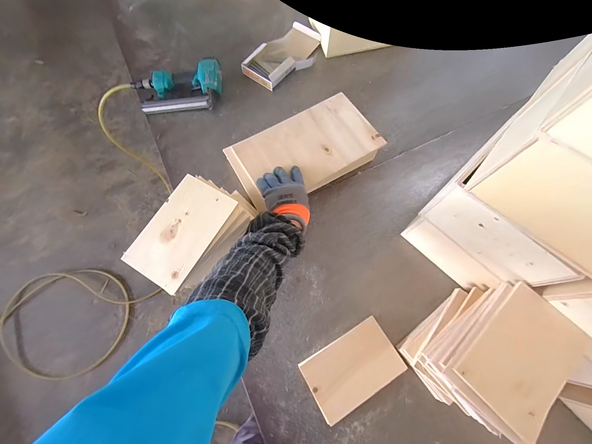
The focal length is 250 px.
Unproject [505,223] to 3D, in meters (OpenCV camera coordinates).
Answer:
(0.308, 0.002, 0.368)

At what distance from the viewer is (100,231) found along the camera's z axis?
1492 millimetres

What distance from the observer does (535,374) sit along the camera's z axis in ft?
1.16

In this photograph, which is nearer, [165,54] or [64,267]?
[165,54]

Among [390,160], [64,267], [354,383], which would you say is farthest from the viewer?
[64,267]

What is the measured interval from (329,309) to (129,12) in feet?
3.98

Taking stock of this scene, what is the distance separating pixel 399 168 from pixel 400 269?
0.928 feet

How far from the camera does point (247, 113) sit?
0.76m

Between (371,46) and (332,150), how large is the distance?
0.48 m

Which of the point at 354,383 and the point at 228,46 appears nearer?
the point at 354,383

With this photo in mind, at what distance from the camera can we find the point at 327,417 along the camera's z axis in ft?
1.55

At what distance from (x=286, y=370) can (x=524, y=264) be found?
0.47 m

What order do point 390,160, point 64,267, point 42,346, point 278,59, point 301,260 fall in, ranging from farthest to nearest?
point 64,267
point 42,346
point 278,59
point 390,160
point 301,260

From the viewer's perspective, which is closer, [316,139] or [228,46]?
[316,139]

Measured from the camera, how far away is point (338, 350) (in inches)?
20.25

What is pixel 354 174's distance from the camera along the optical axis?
68.0cm

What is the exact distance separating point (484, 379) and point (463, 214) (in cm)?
24.5

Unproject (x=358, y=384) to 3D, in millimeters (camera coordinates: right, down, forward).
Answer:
(123, 319, 490)

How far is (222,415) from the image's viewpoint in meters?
1.12

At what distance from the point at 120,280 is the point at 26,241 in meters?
0.59

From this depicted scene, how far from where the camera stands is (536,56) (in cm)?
77.3

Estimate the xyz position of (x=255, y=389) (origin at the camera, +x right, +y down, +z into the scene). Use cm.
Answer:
(-8.4, 34.4, 51.4)

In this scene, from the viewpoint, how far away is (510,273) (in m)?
0.43
